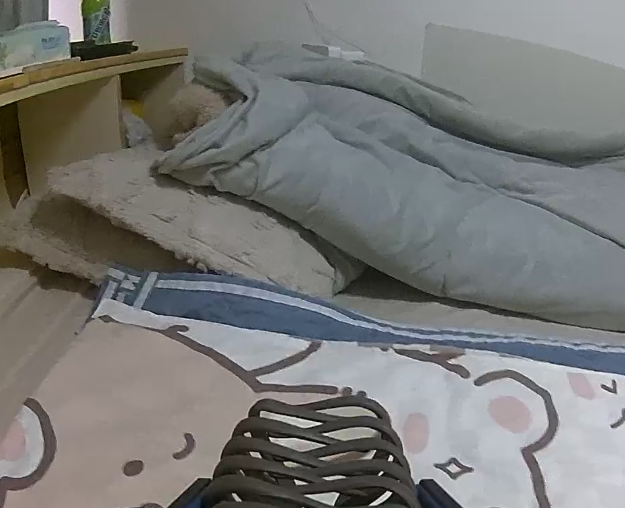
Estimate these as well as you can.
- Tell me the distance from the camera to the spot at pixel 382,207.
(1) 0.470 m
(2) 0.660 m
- 2
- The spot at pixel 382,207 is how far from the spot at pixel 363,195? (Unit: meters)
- 0.029 m
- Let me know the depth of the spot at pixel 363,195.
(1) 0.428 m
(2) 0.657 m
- 2
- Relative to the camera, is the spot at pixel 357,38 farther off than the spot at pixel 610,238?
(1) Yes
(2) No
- 1
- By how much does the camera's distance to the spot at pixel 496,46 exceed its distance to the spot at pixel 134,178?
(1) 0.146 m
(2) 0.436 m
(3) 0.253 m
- 2
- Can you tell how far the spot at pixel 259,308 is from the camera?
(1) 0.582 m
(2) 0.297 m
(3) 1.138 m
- 1
